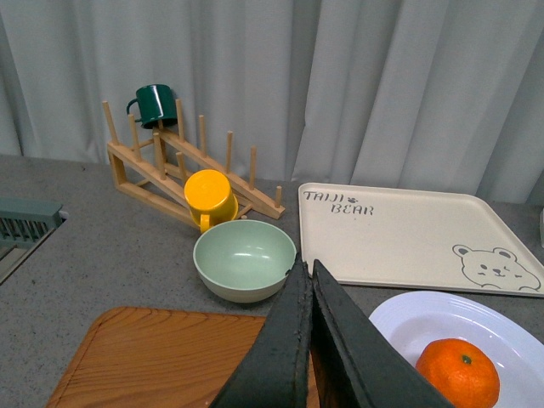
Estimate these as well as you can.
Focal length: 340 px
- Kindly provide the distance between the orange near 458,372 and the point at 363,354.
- 31.8 cm
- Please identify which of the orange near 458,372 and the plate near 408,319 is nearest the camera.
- the orange
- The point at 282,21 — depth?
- 56.7 cm
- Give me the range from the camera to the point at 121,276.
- 47.7 cm
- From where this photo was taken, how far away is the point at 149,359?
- 36.5 cm
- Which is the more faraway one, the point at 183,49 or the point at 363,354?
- the point at 183,49
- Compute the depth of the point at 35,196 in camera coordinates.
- 63.9 cm
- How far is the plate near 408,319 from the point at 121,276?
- 38.9 cm
